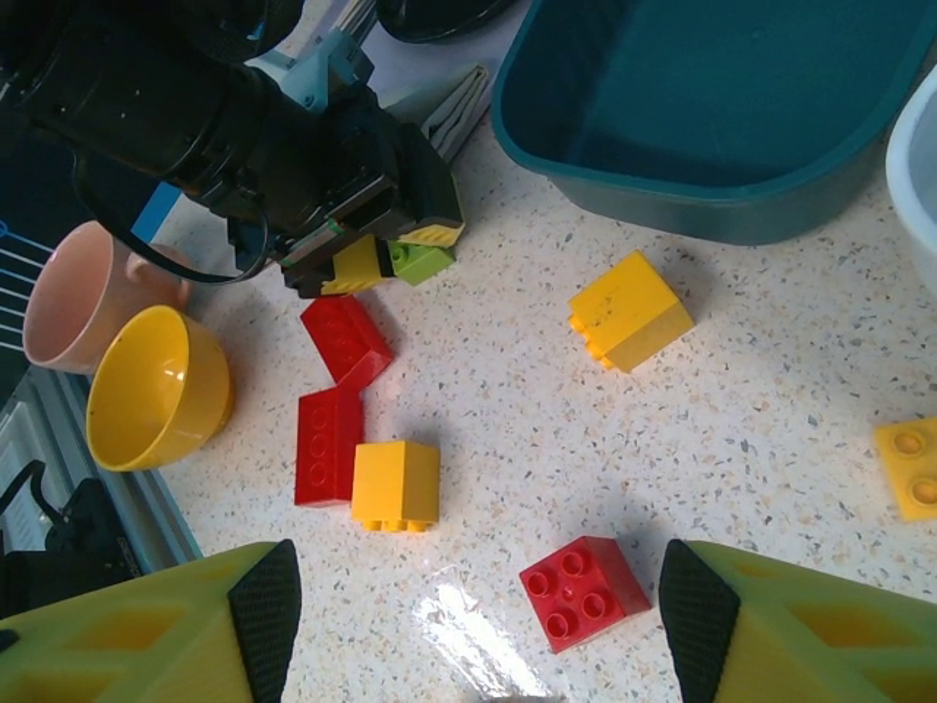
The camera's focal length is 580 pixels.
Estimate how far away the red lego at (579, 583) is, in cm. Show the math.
Real span ≈ 3.1 cm
Opposite edges: (562, 548), (602, 630)
Span in pixels = √((602 − 562)² + (630 − 548)²) = 91 px
Depth = focal length × real span / span in pixels = 580 × 3.1 / 91 = 19.8 cm
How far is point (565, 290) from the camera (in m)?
0.295
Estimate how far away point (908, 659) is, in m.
0.057
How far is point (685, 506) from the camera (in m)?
0.236
